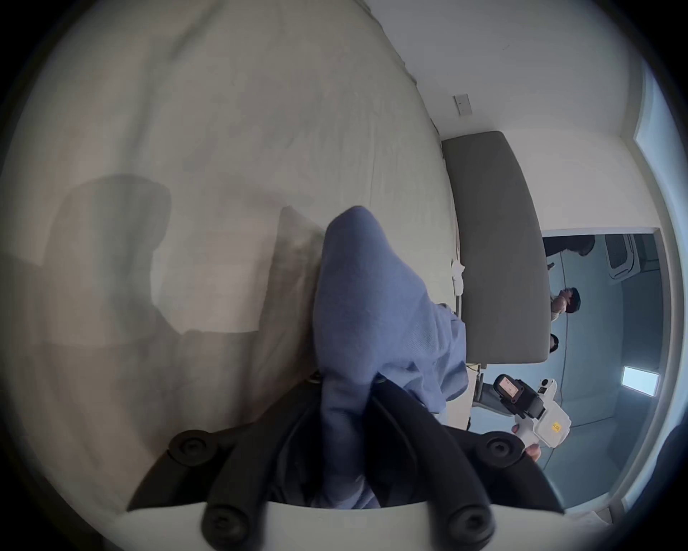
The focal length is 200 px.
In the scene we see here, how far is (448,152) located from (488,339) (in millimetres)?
1258

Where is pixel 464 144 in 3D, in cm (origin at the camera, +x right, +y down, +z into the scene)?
(86.0, -94.4, 109.9)

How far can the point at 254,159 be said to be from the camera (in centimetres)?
8.0

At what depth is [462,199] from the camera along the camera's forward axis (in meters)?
1.060

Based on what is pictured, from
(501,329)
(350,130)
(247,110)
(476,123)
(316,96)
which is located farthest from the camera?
(476,123)

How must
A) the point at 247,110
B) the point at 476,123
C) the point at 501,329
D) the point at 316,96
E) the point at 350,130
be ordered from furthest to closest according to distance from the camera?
the point at 476,123 → the point at 501,329 → the point at 350,130 → the point at 316,96 → the point at 247,110

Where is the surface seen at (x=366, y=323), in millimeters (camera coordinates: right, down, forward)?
(9, 20, 84)

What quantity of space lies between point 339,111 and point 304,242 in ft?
0.429

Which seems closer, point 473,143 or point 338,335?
point 338,335

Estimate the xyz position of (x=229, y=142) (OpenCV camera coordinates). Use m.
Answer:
(-0.051, -0.059, 0.068)

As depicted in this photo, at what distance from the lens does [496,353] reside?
2.557ft

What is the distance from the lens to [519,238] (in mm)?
809

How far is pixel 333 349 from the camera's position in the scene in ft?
0.274

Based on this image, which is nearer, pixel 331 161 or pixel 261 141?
pixel 261 141

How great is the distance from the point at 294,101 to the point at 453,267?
72.5 cm

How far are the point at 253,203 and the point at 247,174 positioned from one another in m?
0.014

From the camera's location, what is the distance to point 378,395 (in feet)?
0.245

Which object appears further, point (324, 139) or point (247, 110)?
point (324, 139)

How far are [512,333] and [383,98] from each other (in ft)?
3.516

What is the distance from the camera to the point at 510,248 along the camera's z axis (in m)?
0.838

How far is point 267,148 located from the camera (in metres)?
0.085

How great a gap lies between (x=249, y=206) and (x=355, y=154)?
0.389 ft

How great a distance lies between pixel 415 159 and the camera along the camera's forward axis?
350 mm
